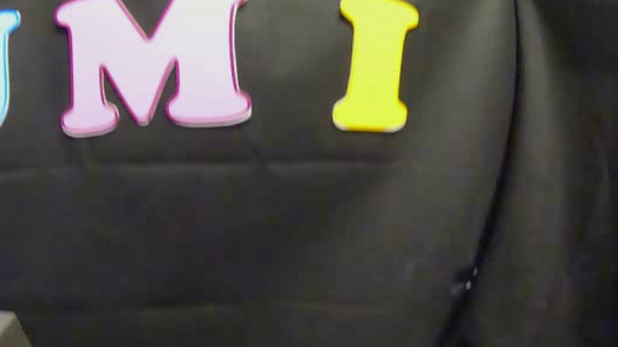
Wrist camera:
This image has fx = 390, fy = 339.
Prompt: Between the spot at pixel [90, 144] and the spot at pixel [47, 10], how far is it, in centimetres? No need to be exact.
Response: 34cm

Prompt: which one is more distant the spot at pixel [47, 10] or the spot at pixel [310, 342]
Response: the spot at pixel [310, 342]

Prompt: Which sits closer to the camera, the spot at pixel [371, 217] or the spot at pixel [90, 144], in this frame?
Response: the spot at pixel [90, 144]

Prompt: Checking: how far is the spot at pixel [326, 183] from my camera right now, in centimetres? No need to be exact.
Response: 76cm

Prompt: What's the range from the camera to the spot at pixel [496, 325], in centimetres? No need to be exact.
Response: 78cm

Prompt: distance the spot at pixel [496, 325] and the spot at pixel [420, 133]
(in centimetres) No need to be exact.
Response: 54cm

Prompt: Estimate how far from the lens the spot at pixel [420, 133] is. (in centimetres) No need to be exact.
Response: 78cm

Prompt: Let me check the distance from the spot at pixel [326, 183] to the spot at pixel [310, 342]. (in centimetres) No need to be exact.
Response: 44cm

